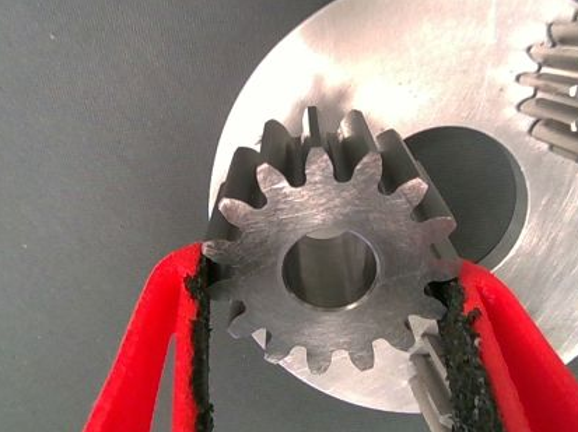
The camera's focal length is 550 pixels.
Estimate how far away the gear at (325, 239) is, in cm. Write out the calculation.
Actual span ≈ 3.9 cm
Opposite edges: (216, 206), (451, 278)
Span in pixels = √((451 - 216)² + (278 - 206)²) = 246 px
Distance = focal length × actual span / span in pixels = 550 × 3.9 / 246 = 8.7 cm
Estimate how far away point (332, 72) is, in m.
0.137
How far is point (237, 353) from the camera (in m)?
0.168
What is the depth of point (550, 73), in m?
0.132
